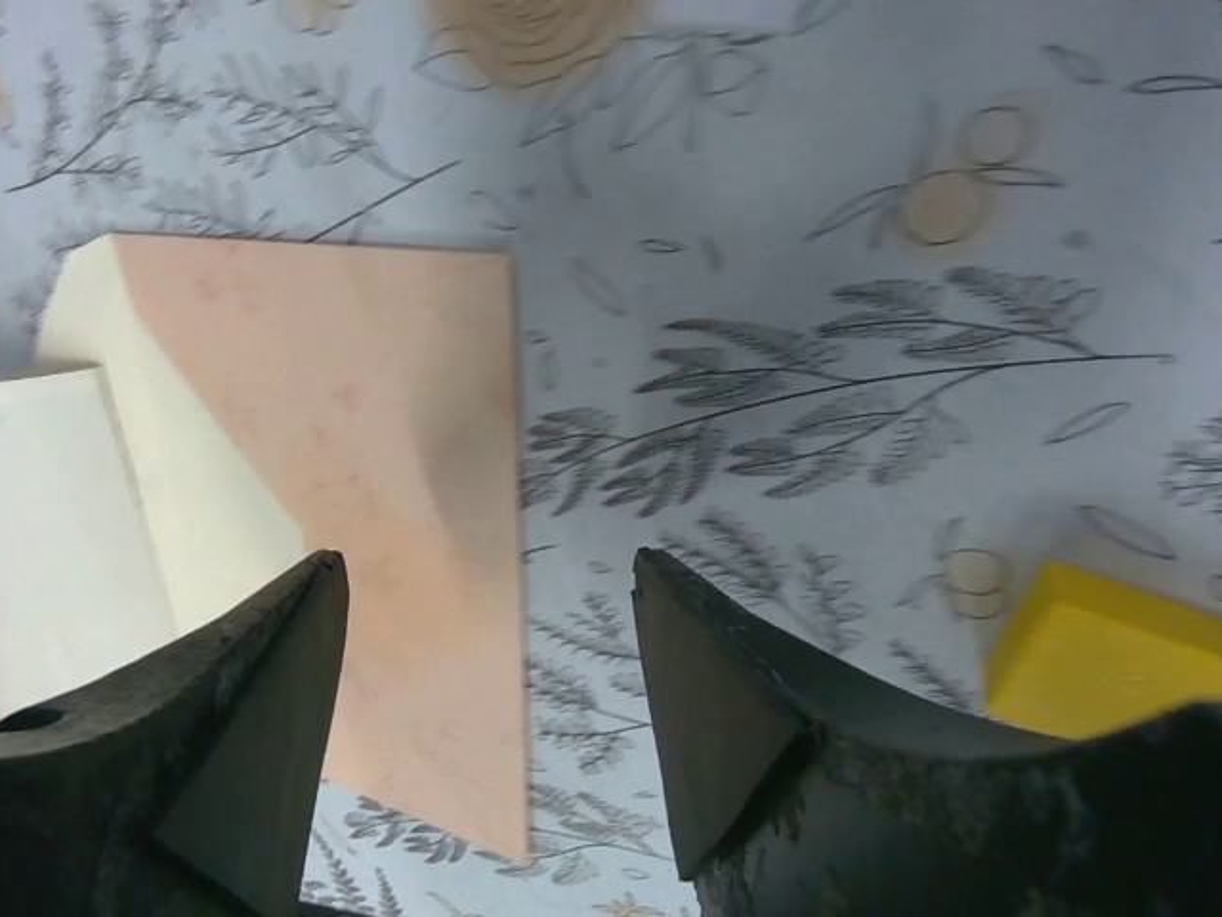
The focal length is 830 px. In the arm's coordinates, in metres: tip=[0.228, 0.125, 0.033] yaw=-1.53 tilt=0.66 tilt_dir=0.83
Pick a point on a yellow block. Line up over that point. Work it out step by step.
Yellow block: pixel (1112, 654)
Where the gripper would land: (557, 504)
Gap right in the picture ~ 0.095 m
Gap up in the picture ~ 0.003 m
Picture right, in the arm's axes = (cos(yaw), sin(yaw)) = (cos(-1.53), sin(-1.53)) = (0.041, -0.999)
Picture up, in the arm's axes = (-sin(yaw), cos(yaw)) = (0.999, 0.041)
Move = gap right * picture right + gap up * picture up = 0.095 * (0.041, -0.999) + 0.003 * (0.999, 0.041) = (0.007, -0.095) m
Target = tip + move = (0.228, 0.125) + (0.007, -0.095) = (0.235, 0.030) m
Distance to move = sqrt(0.007**2 + (-0.095)**2) = 0.095 m
Already lined up (within 0.02 m)? 0.095 >= 0.02, so no
